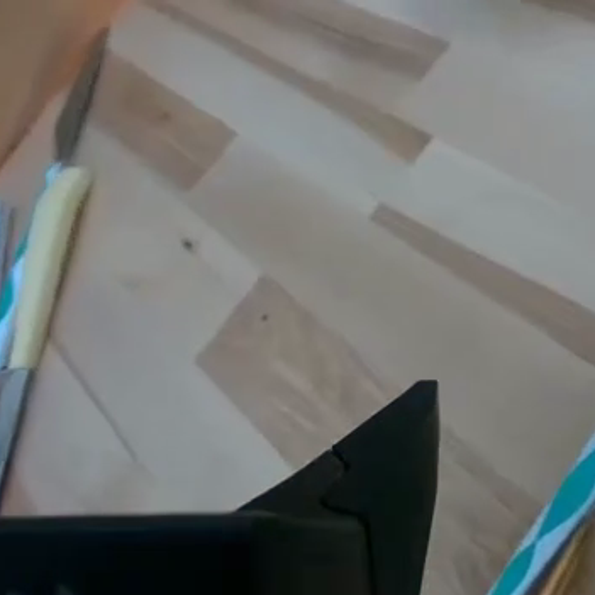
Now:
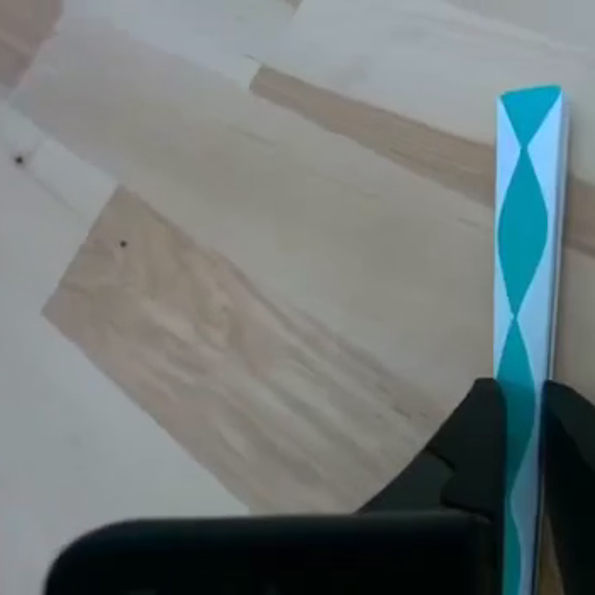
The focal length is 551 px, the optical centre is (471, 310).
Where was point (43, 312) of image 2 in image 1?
[195, 361]
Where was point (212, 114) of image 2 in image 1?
[342, 232]
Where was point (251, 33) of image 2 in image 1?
[377, 179]
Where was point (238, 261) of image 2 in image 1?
[352, 342]
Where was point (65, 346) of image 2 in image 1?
[209, 388]
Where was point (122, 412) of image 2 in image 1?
[251, 443]
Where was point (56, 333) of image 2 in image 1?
[204, 377]
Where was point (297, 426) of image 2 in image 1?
hidden
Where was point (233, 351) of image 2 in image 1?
[342, 407]
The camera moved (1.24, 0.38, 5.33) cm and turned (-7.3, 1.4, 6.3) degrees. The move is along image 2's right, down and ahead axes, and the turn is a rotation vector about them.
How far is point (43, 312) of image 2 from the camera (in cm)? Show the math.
Same point in image 1: (195, 361)
Lens distortion: too large to triangulate
Depth by eye ≈ 15.5 cm
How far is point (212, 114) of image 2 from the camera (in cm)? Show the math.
Same point in image 1: (342, 232)
Lens distortion: small
With the camera's turn undone = (342, 232) rotated by (7.3, -1.4, -6.3) degrees = (312, 174)
Disparity in x = 312 - 212 = 100 px
Pixels from centre = 312 - 471 = -159 px
Depth = (focal length · move right - pixels from centre · move ahead) / disparity = (551 · 1.24 - (-159) · 5.33) / 100 = (683.24 - (-847.47)) / 100 = 1530.71 / 100 = 15.3 cm
